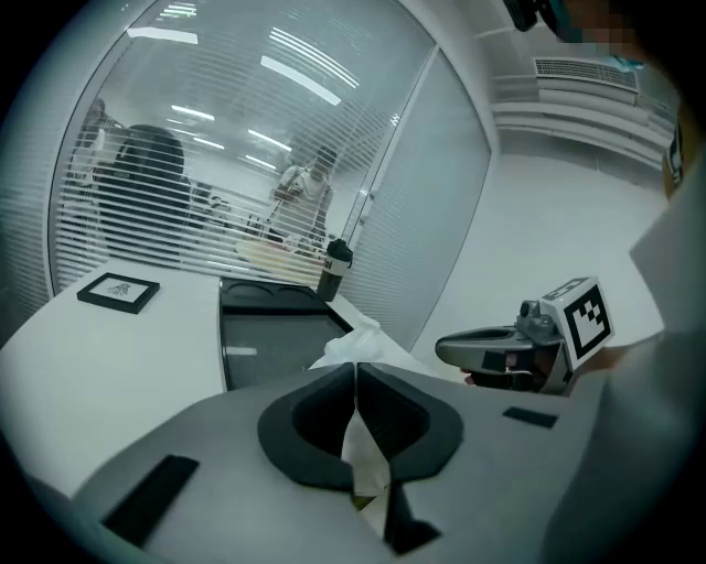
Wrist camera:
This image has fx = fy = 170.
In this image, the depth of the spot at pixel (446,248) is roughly 111.5 cm.
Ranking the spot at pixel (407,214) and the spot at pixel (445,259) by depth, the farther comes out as the spot at pixel (445,259).
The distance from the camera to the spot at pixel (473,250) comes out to 121.9 cm.
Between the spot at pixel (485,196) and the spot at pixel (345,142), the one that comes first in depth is the spot at pixel (345,142).
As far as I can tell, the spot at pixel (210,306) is 29.0 cm from the camera.
